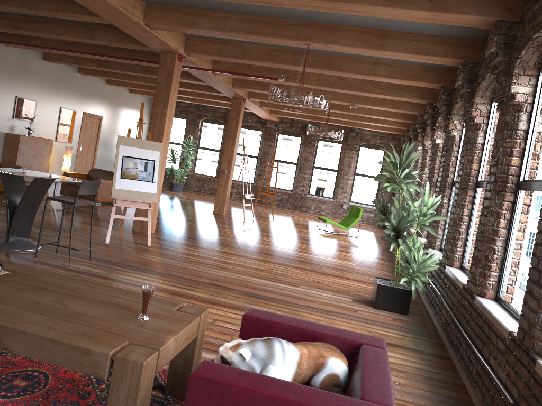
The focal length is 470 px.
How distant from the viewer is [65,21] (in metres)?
8.22

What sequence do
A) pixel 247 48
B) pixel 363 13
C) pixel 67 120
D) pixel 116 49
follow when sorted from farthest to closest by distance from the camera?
pixel 67 120
pixel 116 49
pixel 247 48
pixel 363 13

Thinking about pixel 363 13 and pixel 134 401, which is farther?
pixel 363 13

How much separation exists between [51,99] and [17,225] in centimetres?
755

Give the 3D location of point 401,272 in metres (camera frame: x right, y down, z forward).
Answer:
(1.62, 1.13, 5.81)

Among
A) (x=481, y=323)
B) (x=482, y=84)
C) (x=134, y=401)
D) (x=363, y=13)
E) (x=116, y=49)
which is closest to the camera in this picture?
(x=134, y=401)

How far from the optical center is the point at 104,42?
8.17 meters

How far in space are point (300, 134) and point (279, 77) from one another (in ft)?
25.5

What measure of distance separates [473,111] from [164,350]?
4573 mm

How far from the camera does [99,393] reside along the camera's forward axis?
2748mm

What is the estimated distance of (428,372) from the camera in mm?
3974

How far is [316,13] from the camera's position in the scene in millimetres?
5603

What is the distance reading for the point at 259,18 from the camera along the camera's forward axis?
19.9ft

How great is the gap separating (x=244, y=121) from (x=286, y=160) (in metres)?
2.09

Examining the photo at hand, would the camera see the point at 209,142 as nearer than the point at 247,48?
No

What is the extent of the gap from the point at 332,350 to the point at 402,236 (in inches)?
131

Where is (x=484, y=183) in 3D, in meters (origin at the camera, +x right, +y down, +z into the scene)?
(2.33, 0.02, 5.12)

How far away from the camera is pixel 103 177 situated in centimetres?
1094

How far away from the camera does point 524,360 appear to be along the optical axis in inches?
111

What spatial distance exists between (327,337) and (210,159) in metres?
15.2

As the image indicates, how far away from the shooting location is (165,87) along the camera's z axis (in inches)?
310

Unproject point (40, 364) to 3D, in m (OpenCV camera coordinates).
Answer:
(-1.46, 1.16, 2.97)

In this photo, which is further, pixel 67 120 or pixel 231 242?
pixel 67 120
